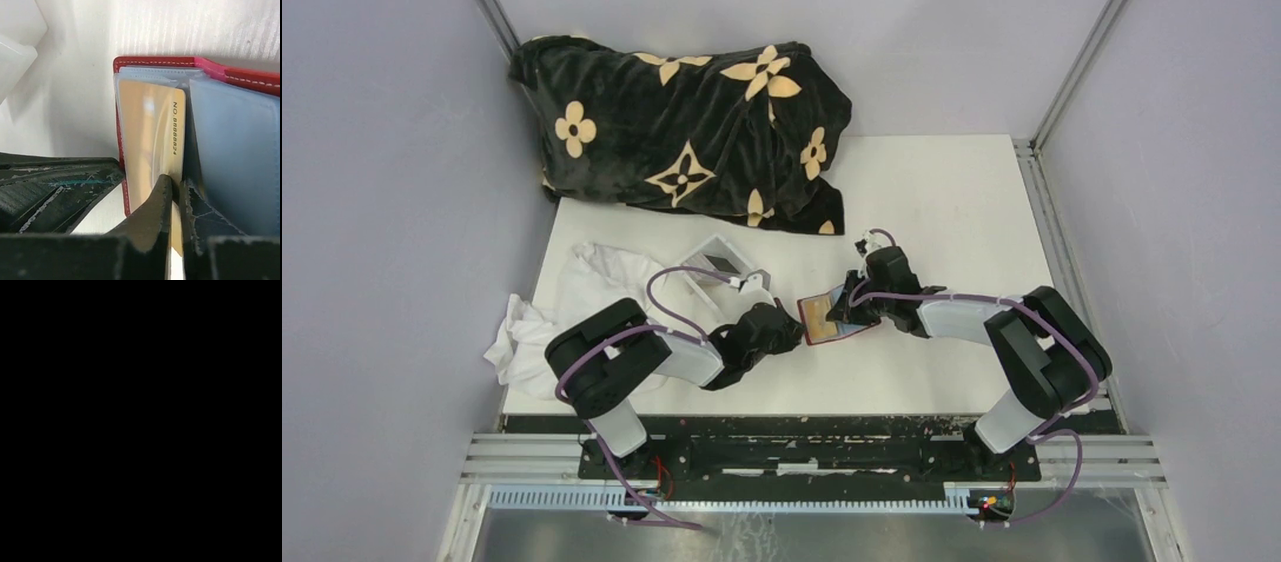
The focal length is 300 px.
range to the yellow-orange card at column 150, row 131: 15.5 cm
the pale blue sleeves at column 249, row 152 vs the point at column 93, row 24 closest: the pale blue sleeves at column 249, row 152
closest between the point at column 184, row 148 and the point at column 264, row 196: the point at column 264, row 196
